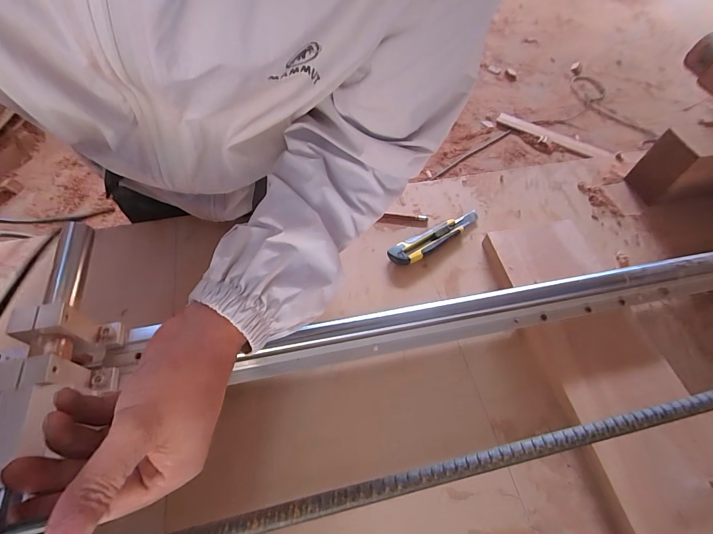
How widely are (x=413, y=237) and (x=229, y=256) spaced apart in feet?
1.166

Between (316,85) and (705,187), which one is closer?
(316,85)

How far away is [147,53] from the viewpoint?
0.187 metres

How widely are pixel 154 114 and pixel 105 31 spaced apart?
0.118 meters

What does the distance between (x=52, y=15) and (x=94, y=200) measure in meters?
1.706

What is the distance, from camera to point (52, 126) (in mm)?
278

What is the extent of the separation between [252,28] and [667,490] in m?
0.590

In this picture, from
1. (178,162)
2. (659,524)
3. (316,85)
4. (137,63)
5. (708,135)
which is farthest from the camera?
(708,135)

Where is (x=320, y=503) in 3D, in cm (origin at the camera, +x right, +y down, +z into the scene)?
(-2.4, 16.1, 23.7)

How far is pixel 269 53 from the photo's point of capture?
205 mm

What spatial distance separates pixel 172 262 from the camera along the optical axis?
0.540 m

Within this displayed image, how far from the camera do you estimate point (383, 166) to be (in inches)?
11.58

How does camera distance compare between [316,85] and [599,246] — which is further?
[599,246]

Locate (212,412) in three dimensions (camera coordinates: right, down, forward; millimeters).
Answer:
(-94, 95, 229)

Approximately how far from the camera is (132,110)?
0.915 feet

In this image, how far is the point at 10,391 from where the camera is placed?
0.913ft

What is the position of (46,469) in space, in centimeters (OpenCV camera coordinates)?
(-18.1, 11.9, 20.5)

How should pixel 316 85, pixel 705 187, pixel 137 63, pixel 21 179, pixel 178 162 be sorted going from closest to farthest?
pixel 137 63
pixel 316 85
pixel 178 162
pixel 705 187
pixel 21 179

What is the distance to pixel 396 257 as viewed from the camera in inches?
21.14

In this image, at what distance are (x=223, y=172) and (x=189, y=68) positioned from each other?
0.562ft

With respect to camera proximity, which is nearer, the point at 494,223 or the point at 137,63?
the point at 137,63

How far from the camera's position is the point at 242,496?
388mm

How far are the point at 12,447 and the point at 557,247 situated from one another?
2.151 feet
